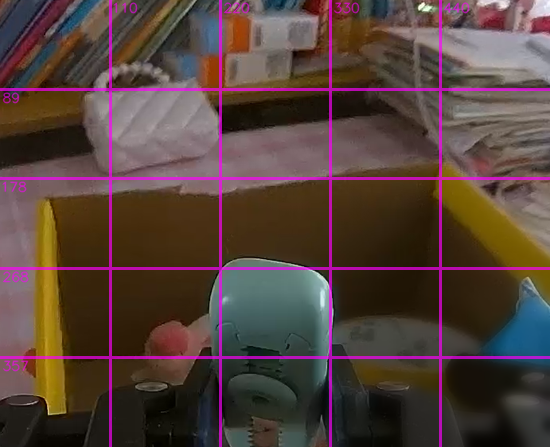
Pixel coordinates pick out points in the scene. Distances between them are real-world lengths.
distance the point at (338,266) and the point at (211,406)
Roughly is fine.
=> 26 centimeters.
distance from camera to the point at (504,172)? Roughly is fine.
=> 62 centimeters.
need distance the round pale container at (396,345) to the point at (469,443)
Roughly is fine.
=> 25 centimeters.
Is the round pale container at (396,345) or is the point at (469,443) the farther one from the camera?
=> The round pale container at (396,345).
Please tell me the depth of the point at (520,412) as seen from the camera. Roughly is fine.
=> 9 centimeters.
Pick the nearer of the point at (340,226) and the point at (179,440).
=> The point at (179,440).
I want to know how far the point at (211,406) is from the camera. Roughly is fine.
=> 11 centimeters.
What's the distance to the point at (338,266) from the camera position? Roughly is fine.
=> 37 centimeters.
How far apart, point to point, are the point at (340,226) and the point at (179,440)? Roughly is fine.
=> 27 centimeters.
